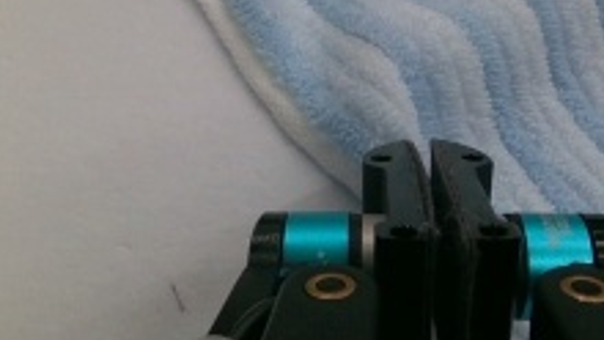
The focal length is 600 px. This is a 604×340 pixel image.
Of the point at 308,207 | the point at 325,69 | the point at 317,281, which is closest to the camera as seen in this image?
the point at 317,281

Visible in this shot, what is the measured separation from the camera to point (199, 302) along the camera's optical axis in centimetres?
10.5

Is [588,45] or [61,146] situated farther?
[588,45]

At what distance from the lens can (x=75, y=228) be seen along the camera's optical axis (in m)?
0.112

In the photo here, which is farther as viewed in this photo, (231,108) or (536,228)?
(231,108)

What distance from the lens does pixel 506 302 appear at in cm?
7.5

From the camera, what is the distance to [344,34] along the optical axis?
140 millimetres

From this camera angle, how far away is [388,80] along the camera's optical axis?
13.1 centimetres

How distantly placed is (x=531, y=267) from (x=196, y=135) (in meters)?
0.072

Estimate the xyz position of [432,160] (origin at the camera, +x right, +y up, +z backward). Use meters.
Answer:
(0.021, 0.002, -0.096)

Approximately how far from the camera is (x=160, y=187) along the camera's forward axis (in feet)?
0.383

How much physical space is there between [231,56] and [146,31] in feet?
0.066

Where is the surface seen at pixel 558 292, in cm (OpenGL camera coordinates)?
(3.0, -1.4, -6.8)

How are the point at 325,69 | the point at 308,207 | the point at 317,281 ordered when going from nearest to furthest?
the point at 317,281 < the point at 308,207 < the point at 325,69

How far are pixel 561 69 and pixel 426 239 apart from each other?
8.6cm

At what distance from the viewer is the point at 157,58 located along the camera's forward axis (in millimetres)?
133

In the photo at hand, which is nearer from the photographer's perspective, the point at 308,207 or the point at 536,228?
the point at 536,228

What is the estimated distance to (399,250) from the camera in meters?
0.076

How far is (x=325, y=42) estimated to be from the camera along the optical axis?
0.454 feet

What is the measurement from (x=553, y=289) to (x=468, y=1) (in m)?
0.100

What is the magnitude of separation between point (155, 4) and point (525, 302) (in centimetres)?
10.7

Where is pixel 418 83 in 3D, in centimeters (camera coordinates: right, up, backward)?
(2.6, 2.0, -13.3)

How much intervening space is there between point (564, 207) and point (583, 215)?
3.5 centimetres
